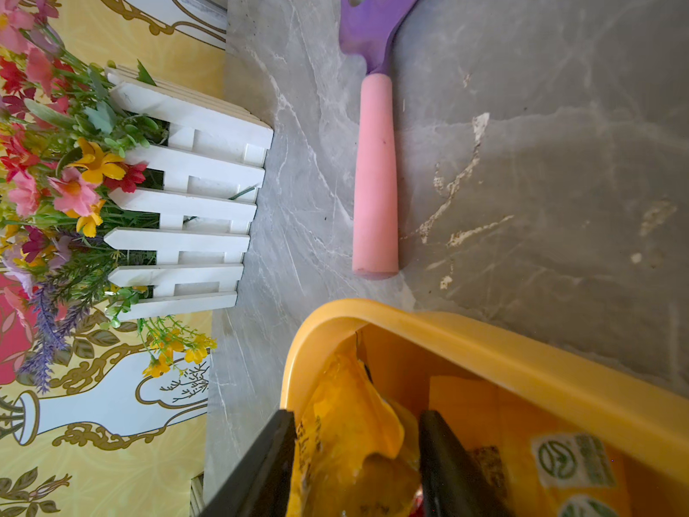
**Question:** Tell which is farther away: the point at (489, 186) or the point at (237, 21).
**Answer:** point at (237, 21)

**Question:** Tell which is farther away: the point at (567, 300) or the point at (81, 218).
**Answer:** point at (81, 218)

**Question:** Tell which is farther away: the point at (139, 441) or the point at (51, 458).
**Answer:** point at (139, 441)

